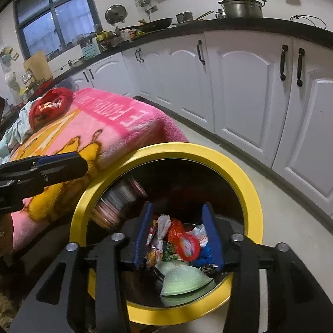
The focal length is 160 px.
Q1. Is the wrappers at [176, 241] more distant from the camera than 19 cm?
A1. Yes.

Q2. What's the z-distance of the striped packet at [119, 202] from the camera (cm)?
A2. About 29.3 cm from the camera.

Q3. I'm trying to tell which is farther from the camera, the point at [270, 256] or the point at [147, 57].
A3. the point at [147, 57]

